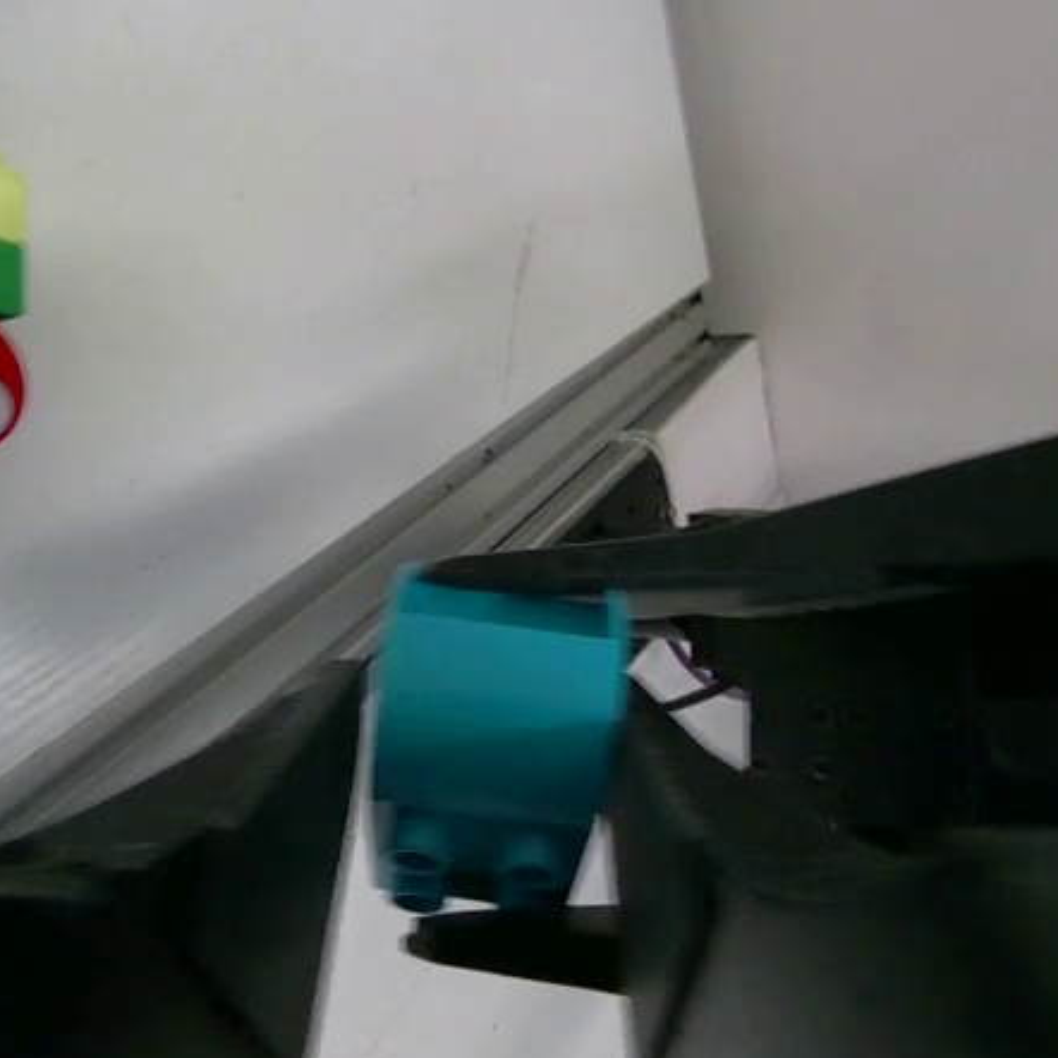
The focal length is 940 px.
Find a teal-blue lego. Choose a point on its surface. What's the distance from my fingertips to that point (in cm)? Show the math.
Where the fingertips would meet: pixel (473, 688), depth ≈ 14.9 cm
Teal-blue lego: pixel (503, 692), depth ≈ 12.4 cm
Ahead = object depth − fingertip depth = 12.4 − 14.9 = -2.5 cm
Right of the fingertips ≈ 0.5 cm
Down from the fingertips ≈ -0.2 cm
Straight-line distance = √(ahead² + right² + down²) = √((-2.5)² + 0.5² + (-0.2)²) = 2.6 cm
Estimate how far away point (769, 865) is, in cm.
7.2
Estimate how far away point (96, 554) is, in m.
0.306
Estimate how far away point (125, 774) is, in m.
0.326
